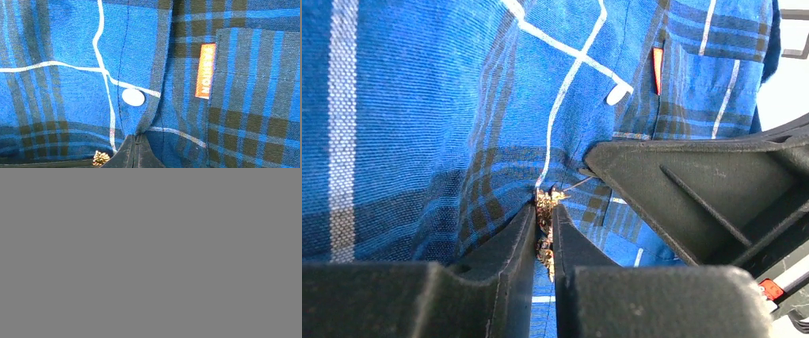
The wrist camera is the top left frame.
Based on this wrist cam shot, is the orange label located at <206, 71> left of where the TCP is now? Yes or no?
no
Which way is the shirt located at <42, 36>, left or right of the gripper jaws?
Relative to my fingers, the shirt located at <42, 36> is on my left.
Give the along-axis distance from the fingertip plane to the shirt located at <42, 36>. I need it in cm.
Counting only the direction the gripper points, the shirt located at <42, 36> is ahead of the jaw tips by 4.6cm.
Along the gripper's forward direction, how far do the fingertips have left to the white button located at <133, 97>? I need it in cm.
Only counting the approach direction, the white button located at <133, 97> is forward of the fingertip plane by 0.9cm.
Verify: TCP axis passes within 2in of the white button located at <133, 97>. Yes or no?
yes
